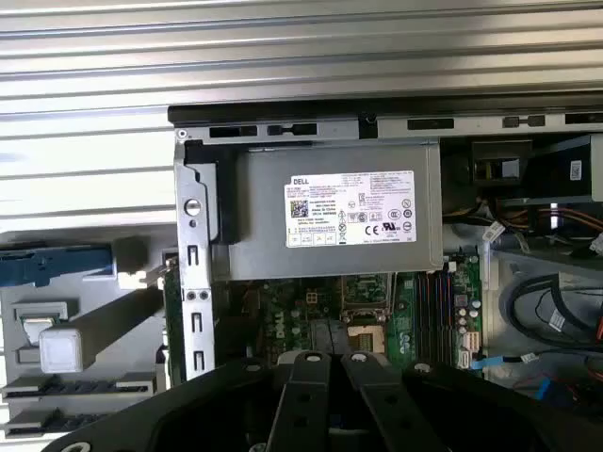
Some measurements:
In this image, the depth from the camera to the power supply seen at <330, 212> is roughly 22.3 cm.
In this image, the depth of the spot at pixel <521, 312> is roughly 38.4 cm.
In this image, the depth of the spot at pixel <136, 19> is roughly 36.9 cm.
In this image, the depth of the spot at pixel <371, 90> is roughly 37.2 cm.
